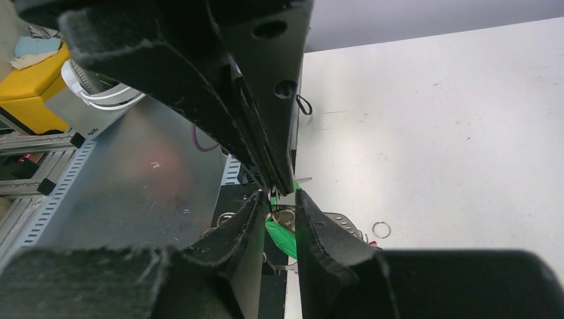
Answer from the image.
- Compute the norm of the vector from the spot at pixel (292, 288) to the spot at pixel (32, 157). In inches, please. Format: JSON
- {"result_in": 27.0}
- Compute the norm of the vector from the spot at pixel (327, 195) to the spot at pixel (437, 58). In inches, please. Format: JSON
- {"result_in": 14.8}
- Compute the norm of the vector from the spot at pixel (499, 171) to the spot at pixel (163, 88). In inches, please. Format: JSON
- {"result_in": 18.3}
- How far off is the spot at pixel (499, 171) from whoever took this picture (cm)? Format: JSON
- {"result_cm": 39.8}
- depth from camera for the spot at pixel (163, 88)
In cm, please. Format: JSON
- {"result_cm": 7.9}
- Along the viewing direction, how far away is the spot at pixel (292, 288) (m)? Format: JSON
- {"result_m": 0.363}
